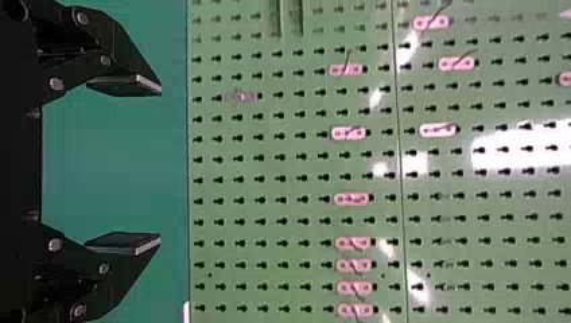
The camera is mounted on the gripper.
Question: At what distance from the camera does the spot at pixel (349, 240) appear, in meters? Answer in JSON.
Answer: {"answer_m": 0.646}

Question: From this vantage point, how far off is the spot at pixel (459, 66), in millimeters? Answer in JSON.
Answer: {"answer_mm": 647}

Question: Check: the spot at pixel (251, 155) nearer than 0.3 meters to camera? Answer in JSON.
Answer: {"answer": false}

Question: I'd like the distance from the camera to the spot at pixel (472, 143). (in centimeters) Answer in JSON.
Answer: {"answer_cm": 63.5}

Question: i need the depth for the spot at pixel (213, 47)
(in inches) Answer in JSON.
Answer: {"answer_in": 27.7}

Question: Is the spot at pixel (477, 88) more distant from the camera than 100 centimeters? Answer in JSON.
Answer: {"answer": false}

